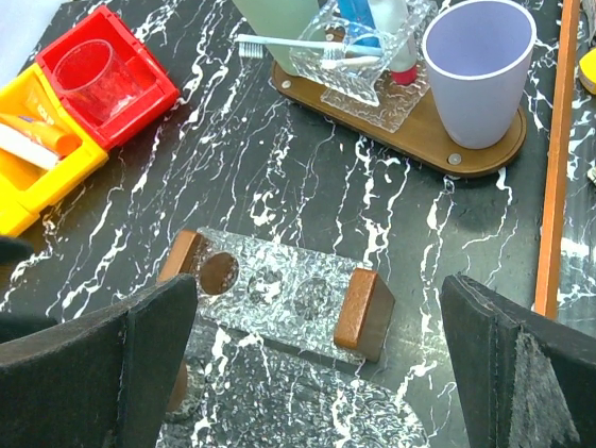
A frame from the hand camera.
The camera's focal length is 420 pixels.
[request] Leave the leftmost of the two items and take the other. Which one gets taken, the lilac cup seen at x=478, y=45 or the blue tube?
[reply] the lilac cup
[request] If you packed items into a bag while scanning the picture left to right, would the blue tube go in after the lilac cup seen at x=478, y=45?
[reply] no
[request] Which word, right or left, makes 'the green cup seen at x=279, y=4 is not to the ___ of the gripper' false from the camera's view?
[reply] left
